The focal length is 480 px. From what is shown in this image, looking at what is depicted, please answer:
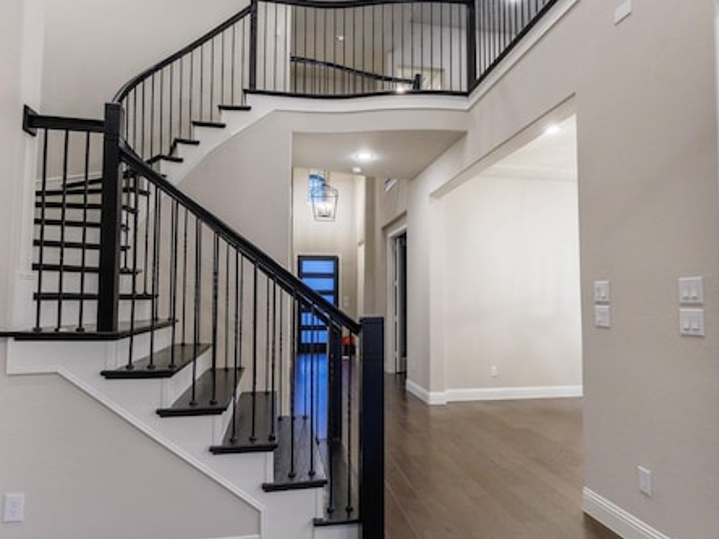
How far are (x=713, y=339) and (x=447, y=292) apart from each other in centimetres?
391

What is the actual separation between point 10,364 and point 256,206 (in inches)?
98.8

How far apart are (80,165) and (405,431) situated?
401cm

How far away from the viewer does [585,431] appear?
281 centimetres

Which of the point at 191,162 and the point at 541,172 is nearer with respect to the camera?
the point at 191,162

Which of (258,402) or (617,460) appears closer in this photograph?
(617,460)

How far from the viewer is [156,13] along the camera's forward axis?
4.95 m

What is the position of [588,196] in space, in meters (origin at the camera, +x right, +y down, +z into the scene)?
(1.33, -0.42, 2.78)

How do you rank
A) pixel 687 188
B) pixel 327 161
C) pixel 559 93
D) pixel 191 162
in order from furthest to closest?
1. pixel 327 161
2. pixel 191 162
3. pixel 559 93
4. pixel 687 188

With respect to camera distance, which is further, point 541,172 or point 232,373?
point 541,172

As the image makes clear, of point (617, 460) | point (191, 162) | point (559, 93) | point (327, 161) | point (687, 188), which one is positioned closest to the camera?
point (687, 188)

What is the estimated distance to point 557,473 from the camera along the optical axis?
3.43 meters

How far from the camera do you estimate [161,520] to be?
7.13ft

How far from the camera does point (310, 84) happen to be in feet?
27.8

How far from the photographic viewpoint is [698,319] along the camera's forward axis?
2026mm

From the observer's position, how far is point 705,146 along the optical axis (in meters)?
2.00

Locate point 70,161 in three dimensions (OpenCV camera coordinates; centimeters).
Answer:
(-279, -105, 459)

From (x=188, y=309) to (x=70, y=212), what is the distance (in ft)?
3.93

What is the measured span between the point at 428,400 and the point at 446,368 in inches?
17.6

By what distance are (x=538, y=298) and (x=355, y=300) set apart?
5.52 meters

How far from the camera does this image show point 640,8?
7.65 feet

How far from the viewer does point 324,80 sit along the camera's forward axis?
8.14 metres

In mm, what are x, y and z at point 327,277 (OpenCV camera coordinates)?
(-744, 186, 11241)
